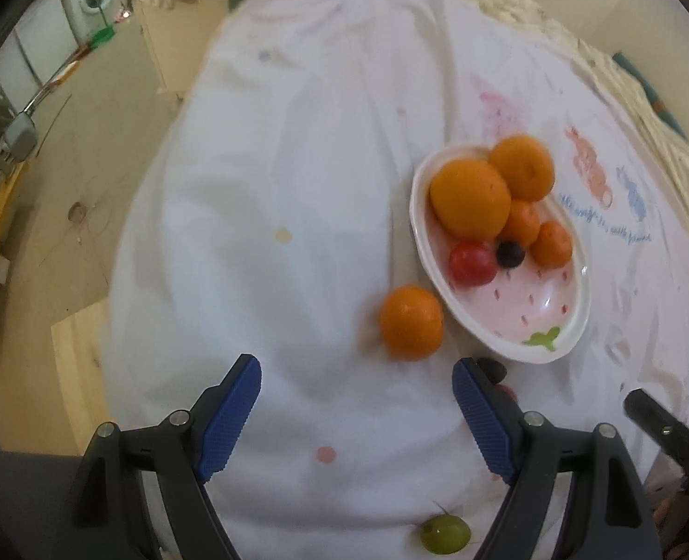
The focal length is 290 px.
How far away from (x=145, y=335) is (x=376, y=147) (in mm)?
206

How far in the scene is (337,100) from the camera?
0.20 m

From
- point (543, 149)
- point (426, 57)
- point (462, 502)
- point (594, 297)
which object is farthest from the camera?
point (426, 57)

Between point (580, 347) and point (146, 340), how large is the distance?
1.113 ft

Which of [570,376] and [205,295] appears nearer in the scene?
[205,295]

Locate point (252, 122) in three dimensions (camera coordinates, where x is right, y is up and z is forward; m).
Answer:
(-0.066, 0.112, 0.174)

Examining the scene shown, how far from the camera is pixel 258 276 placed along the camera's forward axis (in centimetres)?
15.3

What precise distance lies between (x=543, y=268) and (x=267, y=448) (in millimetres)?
267

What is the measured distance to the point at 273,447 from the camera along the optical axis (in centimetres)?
13.2

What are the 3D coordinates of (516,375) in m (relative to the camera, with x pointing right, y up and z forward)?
(0.133, -0.074, 0.183)

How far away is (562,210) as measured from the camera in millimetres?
225

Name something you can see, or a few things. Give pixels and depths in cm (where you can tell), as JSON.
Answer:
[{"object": "dark grape", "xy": [511, 253], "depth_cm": 19.9}, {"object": "pink strawberry-print plate", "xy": [558, 325], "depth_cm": 19.0}, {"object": "red tomato", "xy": [473, 264], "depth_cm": 17.9}, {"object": "green grape", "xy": [446, 535]}, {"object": "loose orange", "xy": [411, 323], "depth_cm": 14.7}, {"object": "tan floor", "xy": [76, 181]}]

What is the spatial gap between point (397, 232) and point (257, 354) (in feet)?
0.39

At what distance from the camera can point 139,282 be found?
152 mm

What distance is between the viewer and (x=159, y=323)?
0.14 metres

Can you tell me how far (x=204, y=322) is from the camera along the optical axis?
0.14m

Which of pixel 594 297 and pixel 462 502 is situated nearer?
pixel 462 502

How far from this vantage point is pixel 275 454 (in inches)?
5.16
